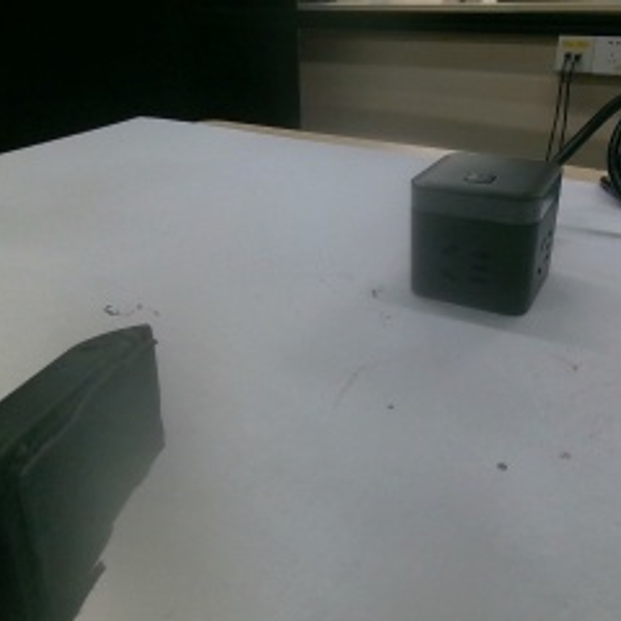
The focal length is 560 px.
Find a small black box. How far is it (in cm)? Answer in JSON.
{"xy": [482, 195], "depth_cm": 23.8}
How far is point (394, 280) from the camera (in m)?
0.293
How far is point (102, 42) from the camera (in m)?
0.958
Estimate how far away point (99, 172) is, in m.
0.483
